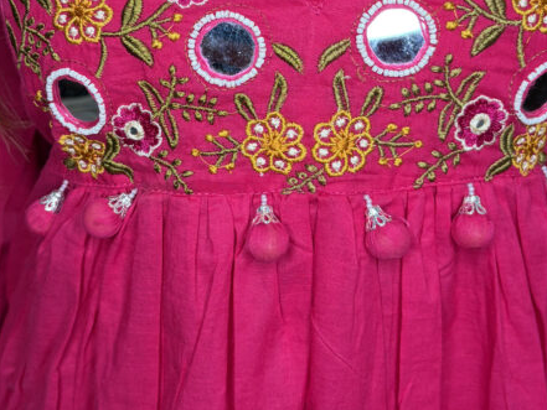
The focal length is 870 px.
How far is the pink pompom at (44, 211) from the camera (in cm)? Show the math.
Edge pixels: (64, 179), (36, 235)
Real size ~ 3.4 cm
Size in pixels = sqrt((64 - 36)**2 + (235 - 179)**2) = 63 px
Depth = focal length * real size / size in pixels = 870 * 3.4 / 63 = 47.0 cm
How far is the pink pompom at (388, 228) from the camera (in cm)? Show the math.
Edge pixels: (365, 195), (400, 259)
Real size ~ 3.5 cm
Size in pixels = sqrt((400 - 365)**2 + (259 - 195)**2) = 73 px
Depth = focal length * real size / size in pixels = 870 * 3.5 / 73 = 41.7 cm
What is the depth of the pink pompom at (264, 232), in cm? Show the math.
Edge pixels: (264, 194), (264, 262)
Real size ~ 3.4 cm
Size in pixels = 262 - 194 = 68 px
Depth = focal length * real size / size in pixels = 870 * 3.4 / 68 = 43.5 cm
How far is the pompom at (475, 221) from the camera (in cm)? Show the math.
Edge pixels: (467, 186), (491, 241)
Real size ~ 3.0 cm
Size in pixels = sqrt((491 - 467)**2 + (241 - 186)**2) = 60 px
Depth = focal length * real size / size in pixels = 870 * 3.0 / 60 = 43.5 cm
